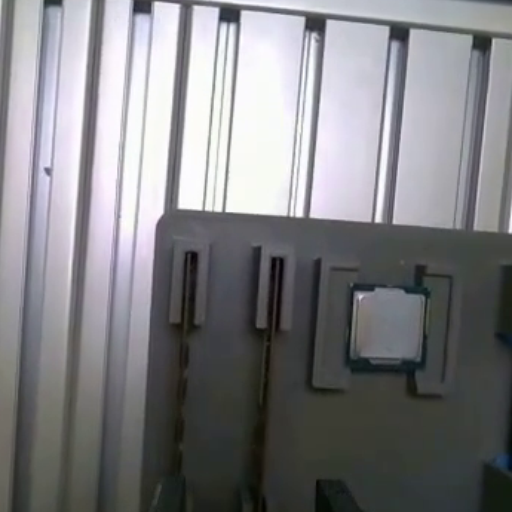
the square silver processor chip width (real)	0.03 m
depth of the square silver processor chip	0.26 m
